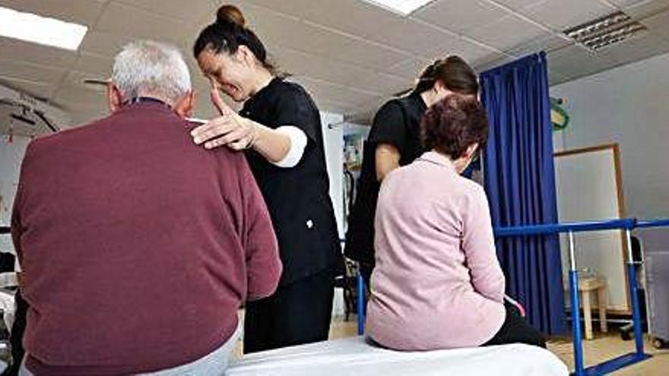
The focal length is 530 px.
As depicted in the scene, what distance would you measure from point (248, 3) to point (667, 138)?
390cm

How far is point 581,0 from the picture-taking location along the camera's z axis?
3.86 m

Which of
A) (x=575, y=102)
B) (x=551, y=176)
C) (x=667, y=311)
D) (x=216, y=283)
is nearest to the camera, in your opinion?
(x=216, y=283)

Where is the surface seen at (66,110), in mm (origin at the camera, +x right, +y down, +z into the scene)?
(-3194, -924, 6352)

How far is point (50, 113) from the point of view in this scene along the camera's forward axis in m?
6.05

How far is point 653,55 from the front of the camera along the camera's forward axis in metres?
4.99

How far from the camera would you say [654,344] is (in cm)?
361

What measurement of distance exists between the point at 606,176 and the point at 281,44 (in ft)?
10.1

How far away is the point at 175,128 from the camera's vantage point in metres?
0.91

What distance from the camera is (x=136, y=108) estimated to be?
921mm

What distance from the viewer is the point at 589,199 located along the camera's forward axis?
4820 mm

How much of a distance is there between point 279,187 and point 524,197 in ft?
12.2

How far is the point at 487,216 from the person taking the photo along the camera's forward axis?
1.24 m

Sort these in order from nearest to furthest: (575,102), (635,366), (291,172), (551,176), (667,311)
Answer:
1. (291,172)
2. (635,366)
3. (667,311)
4. (551,176)
5. (575,102)

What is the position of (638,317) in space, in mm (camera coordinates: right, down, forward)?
(1493, 637, 2613)

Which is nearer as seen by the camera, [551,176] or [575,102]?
[551,176]

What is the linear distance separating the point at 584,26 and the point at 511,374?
13.3 ft

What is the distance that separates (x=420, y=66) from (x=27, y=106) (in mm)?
4028

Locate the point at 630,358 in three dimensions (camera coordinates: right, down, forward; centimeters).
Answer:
(147, 84, 264)

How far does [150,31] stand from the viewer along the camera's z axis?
426 centimetres

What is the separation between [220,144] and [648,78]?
528cm

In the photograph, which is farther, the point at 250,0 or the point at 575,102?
the point at 575,102

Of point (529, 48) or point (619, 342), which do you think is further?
point (529, 48)
